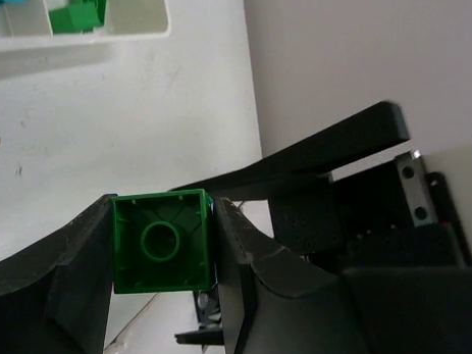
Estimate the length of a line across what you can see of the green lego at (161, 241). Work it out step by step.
Real size ≈ 3.1 cm
Edge pixels: (159, 193), (164, 291)
Size in the image = sqrt((164 - 159)^2 + (291 - 193)^2) = 98 px
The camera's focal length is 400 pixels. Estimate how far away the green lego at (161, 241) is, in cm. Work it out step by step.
Distance from the camera = focal length * real size / size in the image = 400 * 3.1 / 98 = 12.7 cm
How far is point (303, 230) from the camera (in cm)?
23.3
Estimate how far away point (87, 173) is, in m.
0.35
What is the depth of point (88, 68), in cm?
35.3
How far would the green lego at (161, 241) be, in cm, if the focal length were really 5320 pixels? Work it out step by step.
Distance from the camera = focal length * real size / size in the image = 5320 * 3.1 / 98 = 168.3 cm
